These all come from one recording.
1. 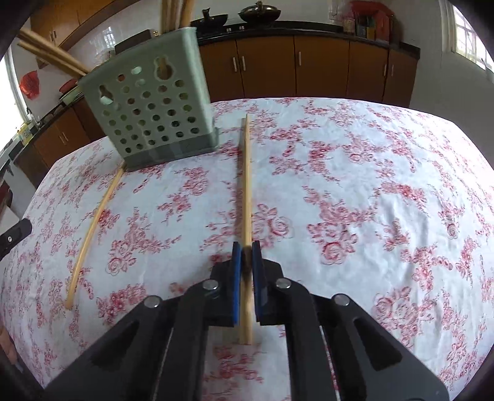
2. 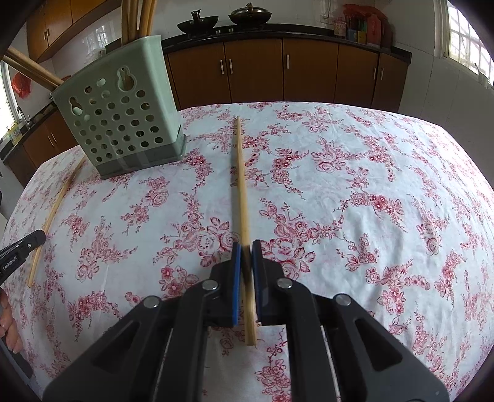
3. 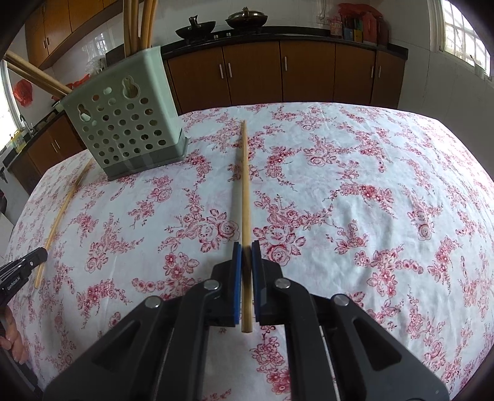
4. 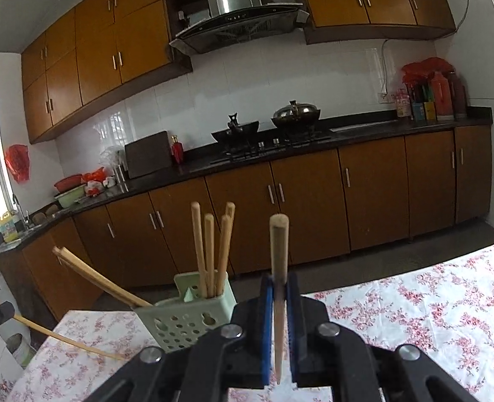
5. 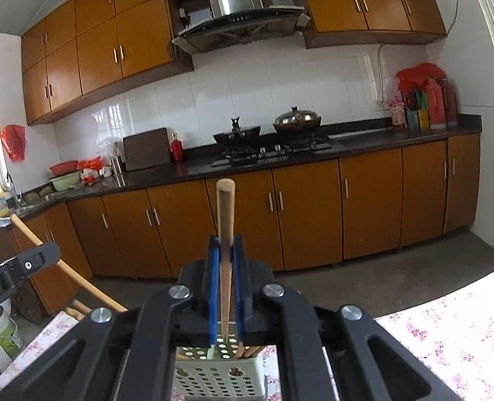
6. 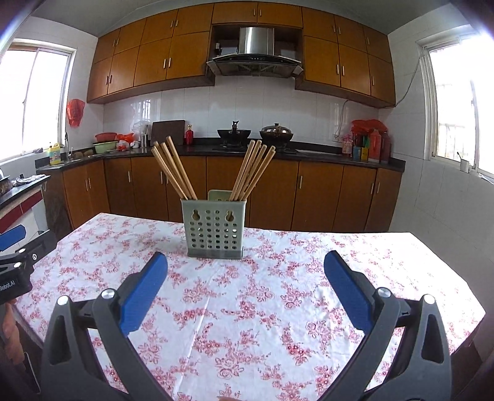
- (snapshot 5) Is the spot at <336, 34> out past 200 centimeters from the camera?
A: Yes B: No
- B: No
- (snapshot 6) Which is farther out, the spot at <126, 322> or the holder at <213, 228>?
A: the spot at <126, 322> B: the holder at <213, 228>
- B: the holder at <213, 228>
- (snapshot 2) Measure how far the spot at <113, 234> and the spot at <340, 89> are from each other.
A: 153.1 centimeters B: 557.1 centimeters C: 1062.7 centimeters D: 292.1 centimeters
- A: 153.1 centimeters
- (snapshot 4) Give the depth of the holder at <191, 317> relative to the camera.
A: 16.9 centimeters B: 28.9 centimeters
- B: 28.9 centimeters
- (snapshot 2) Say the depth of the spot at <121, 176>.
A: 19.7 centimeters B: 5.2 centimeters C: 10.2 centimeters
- A: 19.7 centimeters
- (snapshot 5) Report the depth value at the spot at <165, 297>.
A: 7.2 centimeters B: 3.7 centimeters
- A: 7.2 centimeters
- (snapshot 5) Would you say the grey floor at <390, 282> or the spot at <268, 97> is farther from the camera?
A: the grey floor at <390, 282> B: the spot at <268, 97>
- B: the spot at <268, 97>
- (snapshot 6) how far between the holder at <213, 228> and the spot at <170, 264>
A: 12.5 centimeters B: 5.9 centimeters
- A: 12.5 centimeters
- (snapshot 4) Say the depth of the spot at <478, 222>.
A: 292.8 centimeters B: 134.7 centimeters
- B: 134.7 centimeters
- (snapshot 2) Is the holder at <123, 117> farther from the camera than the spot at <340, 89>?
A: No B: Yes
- A: No
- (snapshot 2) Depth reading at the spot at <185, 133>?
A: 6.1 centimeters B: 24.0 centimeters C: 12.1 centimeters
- B: 24.0 centimeters
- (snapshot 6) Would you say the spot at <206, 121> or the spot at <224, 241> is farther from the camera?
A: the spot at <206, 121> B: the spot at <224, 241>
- A: the spot at <206, 121>
